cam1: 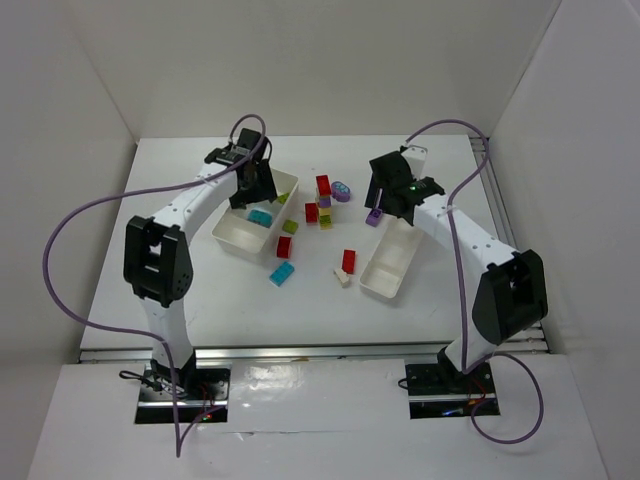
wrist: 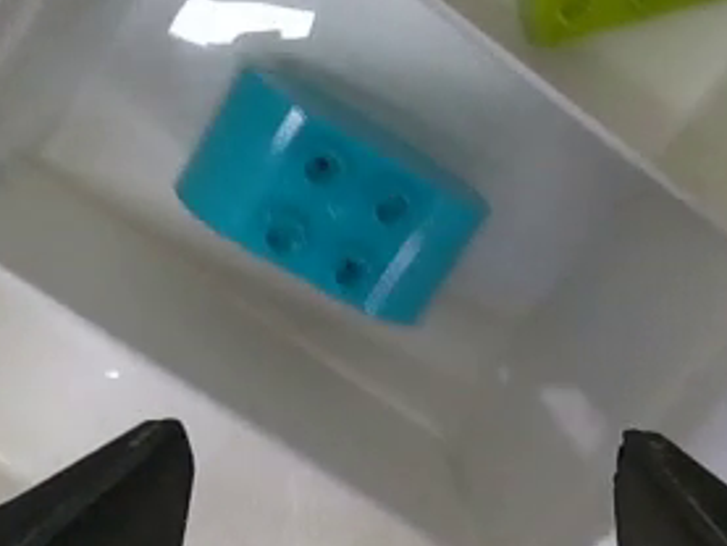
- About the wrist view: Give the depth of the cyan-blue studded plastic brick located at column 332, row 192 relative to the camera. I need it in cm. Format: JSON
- {"value_cm": 21.3}
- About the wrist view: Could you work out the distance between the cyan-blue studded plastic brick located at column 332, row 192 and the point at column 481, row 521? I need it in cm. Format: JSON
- {"value_cm": 7.8}
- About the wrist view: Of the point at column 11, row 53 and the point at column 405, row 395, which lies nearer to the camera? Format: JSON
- {"value": "point at column 11, row 53"}
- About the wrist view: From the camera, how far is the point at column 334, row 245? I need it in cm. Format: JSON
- {"value_cm": 21.5}
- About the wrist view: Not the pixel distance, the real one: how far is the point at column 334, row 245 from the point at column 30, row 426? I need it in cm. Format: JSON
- {"value_cm": 10.8}
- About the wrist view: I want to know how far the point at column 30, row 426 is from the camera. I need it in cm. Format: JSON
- {"value_cm": 27.1}
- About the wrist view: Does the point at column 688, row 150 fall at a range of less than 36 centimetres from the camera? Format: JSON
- {"value": true}
